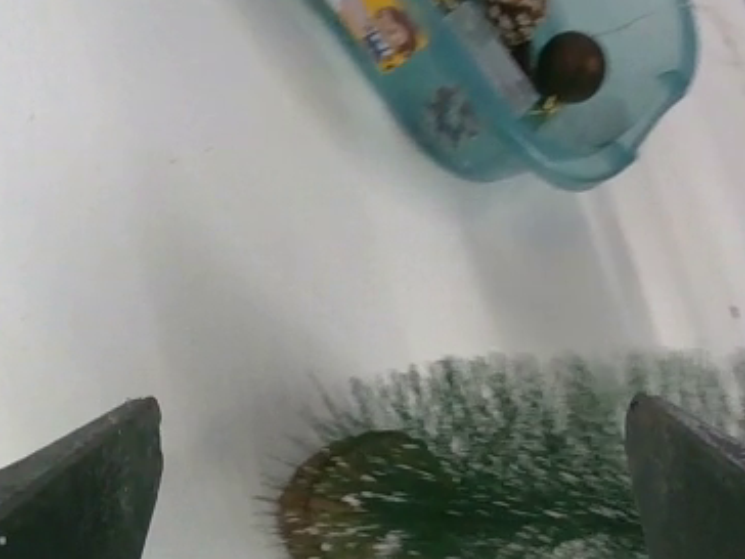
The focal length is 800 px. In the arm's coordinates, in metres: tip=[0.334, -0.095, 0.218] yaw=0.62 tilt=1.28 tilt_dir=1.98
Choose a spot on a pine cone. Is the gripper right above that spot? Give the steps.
Pine cone: pixel (514, 1)
Spot straight below the gripper: (100, 500)
Error right in the image ≈ 0.213 m
Error up in the image ≈ 0.319 m
Image right, in the arm's axes = (cos(yaw), sin(yaw)) = (cos(0.62), sin(0.62)) = (0.814, 0.581)
Image up, in the arm's axes = (-sin(yaw), cos(yaw)) = (-0.581, 0.814)
Move = error right * image right + error up * image up = 0.213 * (0.814, 0.581) + 0.319 * (-0.581, 0.814) = (-0.012, 0.383) m
New position = tip + move = (0.334, -0.095) + (-0.012, 0.383) = (0.322, 0.288) m
Distance to move = sqrt((-0.012)^2 + 0.383^2) = 0.383 m
Lined up (within 0.02 m)? 0.383 >= 0.02, so no
